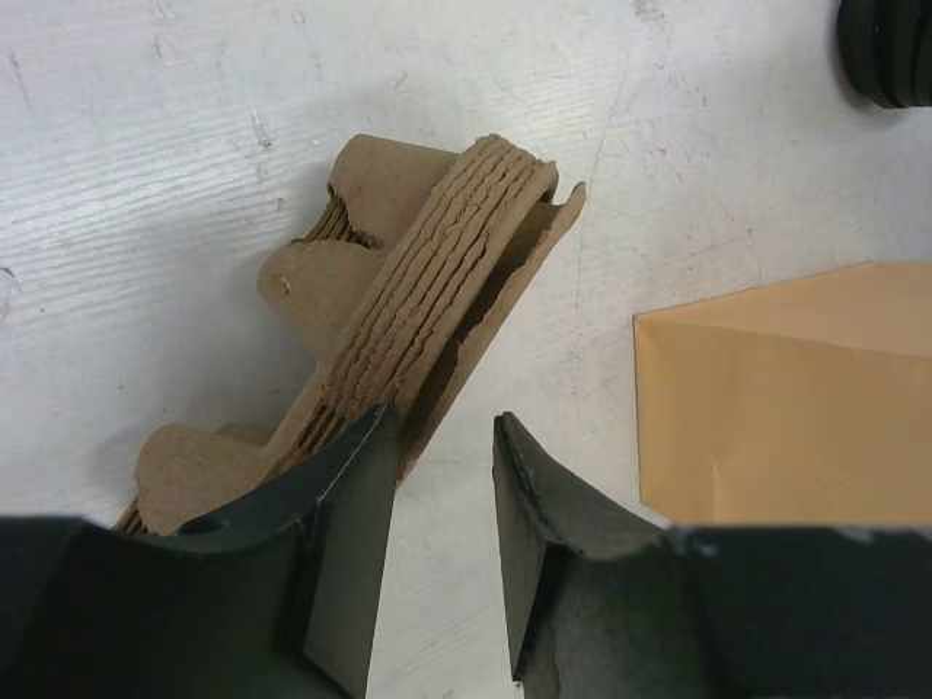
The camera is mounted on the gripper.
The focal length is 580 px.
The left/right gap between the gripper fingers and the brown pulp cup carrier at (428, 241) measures 5 mm left.
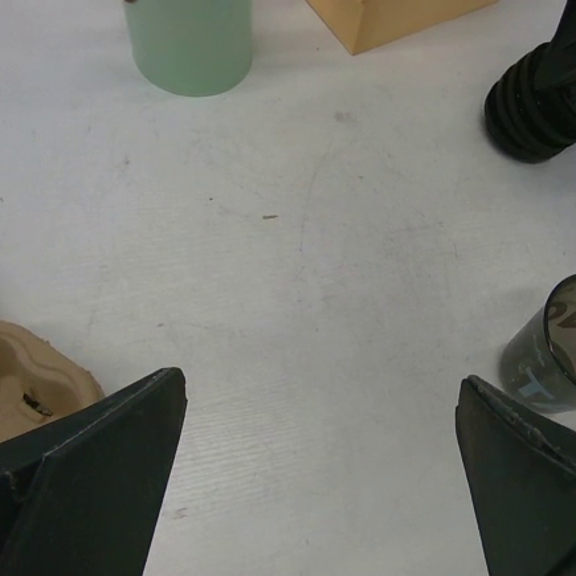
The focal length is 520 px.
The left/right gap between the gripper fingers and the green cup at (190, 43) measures 116 mm left.
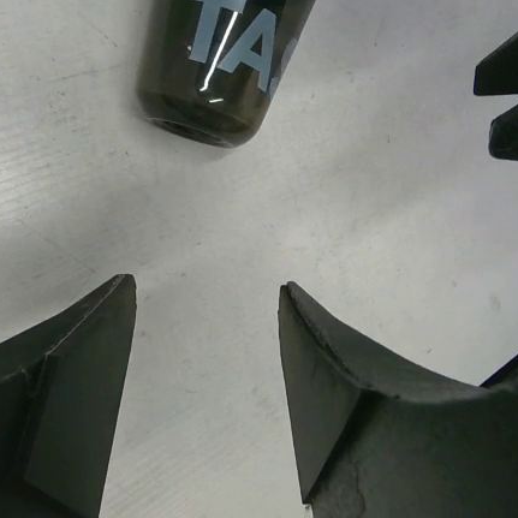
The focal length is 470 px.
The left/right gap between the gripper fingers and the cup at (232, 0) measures 8 mm right.
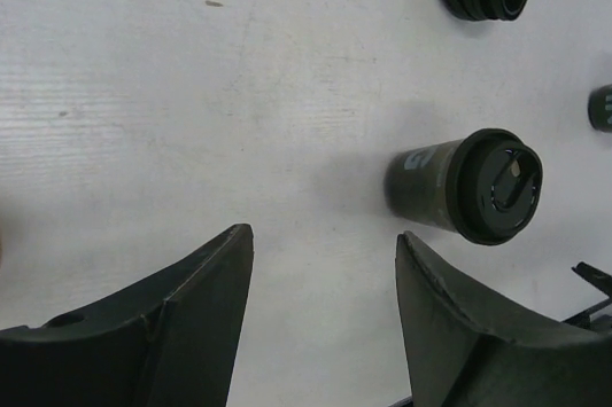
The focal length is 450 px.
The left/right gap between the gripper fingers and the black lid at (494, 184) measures 116 mm right.
